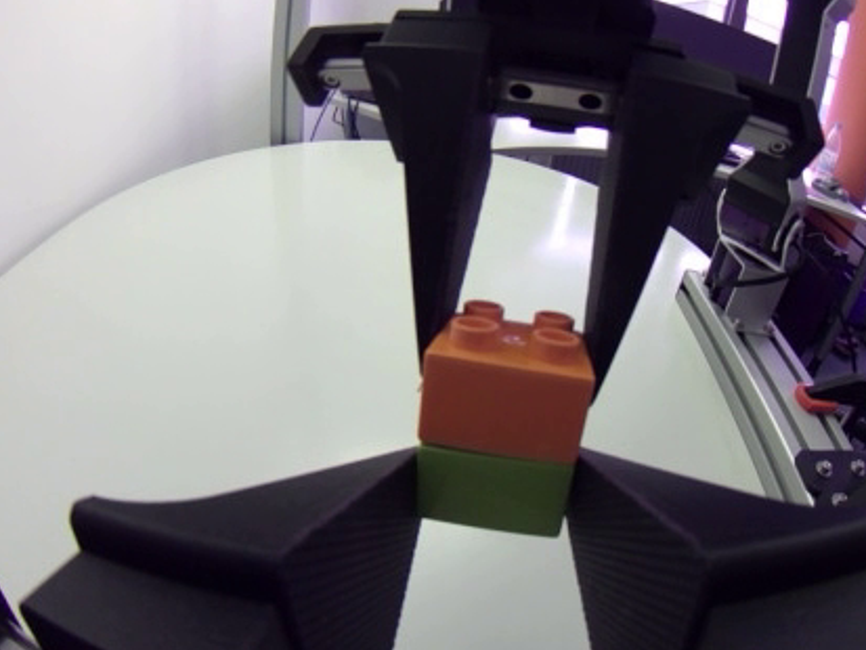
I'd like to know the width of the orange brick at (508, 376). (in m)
0.031 metres.
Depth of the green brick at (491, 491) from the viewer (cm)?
9.4 centimetres.
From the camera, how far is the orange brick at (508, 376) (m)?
0.086 metres.
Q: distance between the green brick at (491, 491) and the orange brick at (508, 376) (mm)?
26 millimetres.
